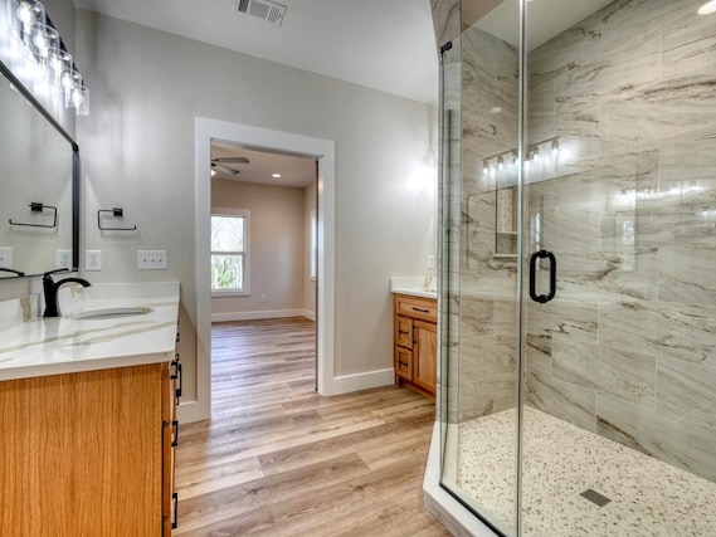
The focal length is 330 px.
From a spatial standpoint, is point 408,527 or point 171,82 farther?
point 171,82

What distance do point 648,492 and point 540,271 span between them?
4.15 ft

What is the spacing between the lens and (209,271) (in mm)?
2384

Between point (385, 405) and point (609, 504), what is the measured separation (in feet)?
4.72

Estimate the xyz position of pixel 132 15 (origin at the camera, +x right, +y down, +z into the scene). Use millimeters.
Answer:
(-1424, -1600, 2133)

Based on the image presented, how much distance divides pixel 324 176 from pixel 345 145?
1.14ft

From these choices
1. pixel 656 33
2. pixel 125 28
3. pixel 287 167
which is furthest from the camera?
pixel 287 167

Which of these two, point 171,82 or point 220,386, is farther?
point 220,386

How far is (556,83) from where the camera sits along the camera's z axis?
7.49ft

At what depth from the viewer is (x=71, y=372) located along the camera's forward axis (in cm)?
84

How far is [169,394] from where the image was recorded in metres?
1.12

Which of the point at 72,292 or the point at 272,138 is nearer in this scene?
the point at 72,292

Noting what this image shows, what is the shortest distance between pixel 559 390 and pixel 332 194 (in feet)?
7.26

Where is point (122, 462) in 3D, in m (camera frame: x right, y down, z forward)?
(-0.61, 0.50, 0.88)

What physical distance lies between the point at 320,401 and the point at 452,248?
5.47 feet

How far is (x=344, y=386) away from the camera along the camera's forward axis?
2830mm

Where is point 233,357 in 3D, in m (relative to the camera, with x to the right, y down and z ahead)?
(-1.41, 1.01, 3.81)

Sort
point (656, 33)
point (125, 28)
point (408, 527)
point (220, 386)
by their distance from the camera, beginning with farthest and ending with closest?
point (220, 386)
point (125, 28)
point (656, 33)
point (408, 527)

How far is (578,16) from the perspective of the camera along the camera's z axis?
2101 millimetres

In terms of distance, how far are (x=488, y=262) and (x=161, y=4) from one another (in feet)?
8.35

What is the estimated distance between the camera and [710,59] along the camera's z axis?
1.61 meters

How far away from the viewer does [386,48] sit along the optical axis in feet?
7.89

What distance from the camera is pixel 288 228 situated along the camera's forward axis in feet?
21.8
